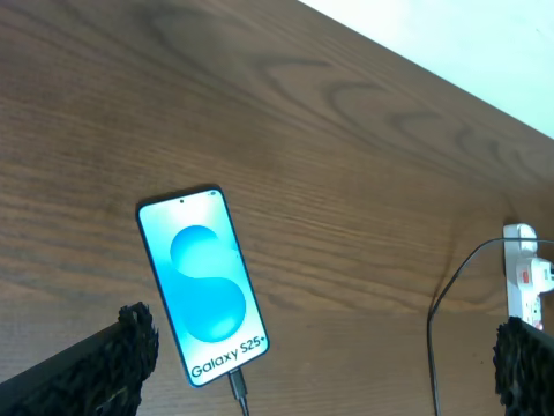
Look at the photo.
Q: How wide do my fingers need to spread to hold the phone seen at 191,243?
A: 0.073 metres
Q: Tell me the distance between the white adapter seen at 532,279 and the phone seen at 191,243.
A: 0.471 metres
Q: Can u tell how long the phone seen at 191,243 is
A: 0.159 metres
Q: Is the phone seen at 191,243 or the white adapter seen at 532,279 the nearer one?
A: The phone
